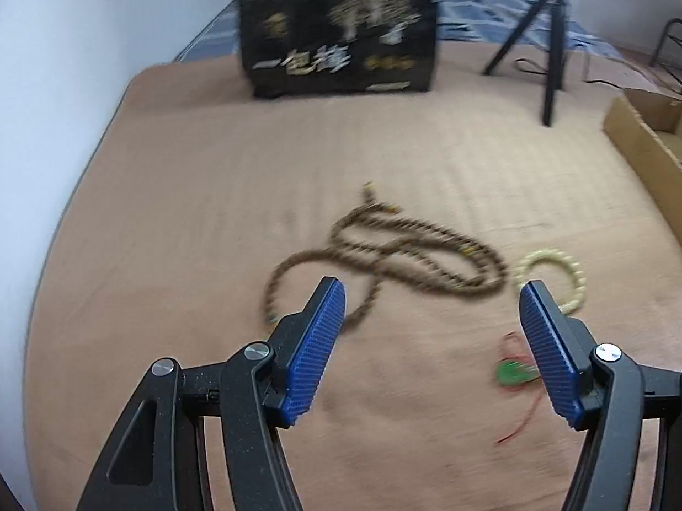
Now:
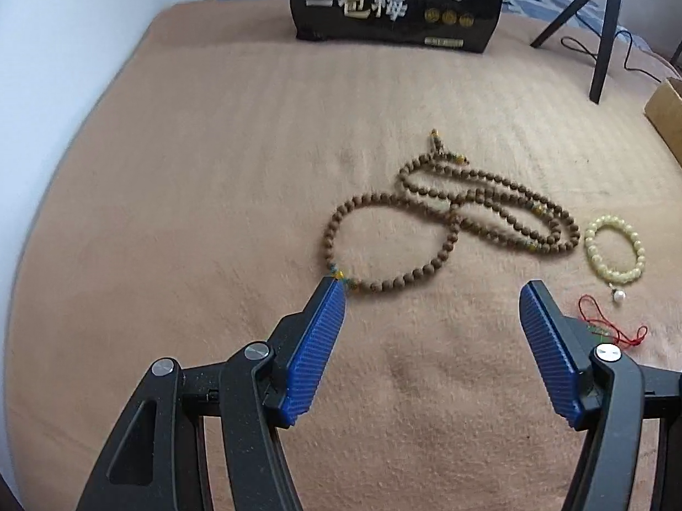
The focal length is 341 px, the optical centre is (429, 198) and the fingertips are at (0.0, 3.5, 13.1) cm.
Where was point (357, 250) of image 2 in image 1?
[295, 301]
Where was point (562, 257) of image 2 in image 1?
[489, 296]
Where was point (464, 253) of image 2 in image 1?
[389, 300]
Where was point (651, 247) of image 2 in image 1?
[597, 273]
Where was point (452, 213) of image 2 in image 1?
[379, 263]
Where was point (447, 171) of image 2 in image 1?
[377, 222]
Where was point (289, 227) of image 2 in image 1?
[240, 283]
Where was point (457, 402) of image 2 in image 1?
[382, 432]
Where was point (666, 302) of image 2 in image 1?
[610, 330]
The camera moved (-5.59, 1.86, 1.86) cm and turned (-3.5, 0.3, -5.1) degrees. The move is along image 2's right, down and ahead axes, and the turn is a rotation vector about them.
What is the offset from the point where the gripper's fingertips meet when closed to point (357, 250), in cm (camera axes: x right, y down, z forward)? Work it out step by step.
In image 1: (295, 301)
Lens distortion: too large to triangulate
Depth by eye: about 19.9 cm
Right of the camera = (x - centre x) * depth / focal length = (357 - 429) * 19.9 / 341 = -4.2 cm
Down from the camera = (y - centre y) * depth / focal length = (250 - 198) * 19.9 / 341 = 3.0 cm
Offset = (right, down, depth) - fingertips = (-4.2, 3.0, 19.9) - (0.0, 3.5, 13.1) = (-4.2, -0.5, 6.8) cm
If I closed now, would that point be between the fingertips? no
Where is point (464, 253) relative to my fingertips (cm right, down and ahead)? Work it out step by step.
In image 1: (389, 300)
Lens distortion: small
Without the rotation = (389, 300) rotated by (3.5, -0.3, 5.1) degrees = (380, 274)
Disparity in x = 380 - 464 = -84 px
Pixels from centre = 380 - 429 = -49 px
Depth = (focal length * move right - pixels from centre * move ahead) / disparity = (341 * (-5.59) - (-49) * 1.86) / (-84) = (-1906.19 - (-91.14)) / (-84) = -1815.05 / (-84) = 21.6 cm
Right of the camera = (x - centre x) * depth / focal length = (464 - 429) * 21.6 / 341 = 2.2 cm
Down from the camera = (y - centre y) * depth / focal length = (253 - 198) * 21.6 / 341 = 3.5 cm
Offset = (right, down, depth) - fingertips = (2.2, 3.5, 21.6) - (0.0, 3.5, 13.1) = (2.2, 0.0, 8.5) cm
If I closed now, would that point be between the fingertips? no
